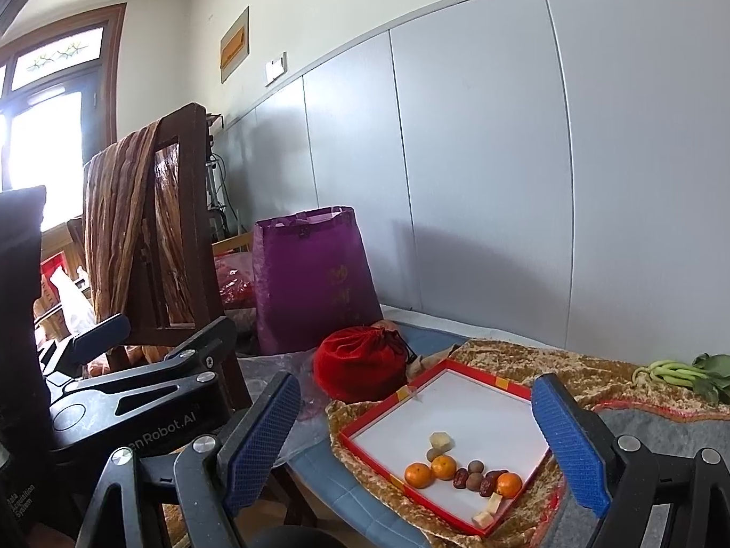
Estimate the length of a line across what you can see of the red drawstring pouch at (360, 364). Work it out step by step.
True span ~ 17.1 cm
Edge pixels: (313, 364), (406, 364)
Apparent span = 406 - 313 = 93 px
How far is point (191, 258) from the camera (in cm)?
40.6
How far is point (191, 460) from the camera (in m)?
0.064
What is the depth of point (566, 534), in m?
0.270
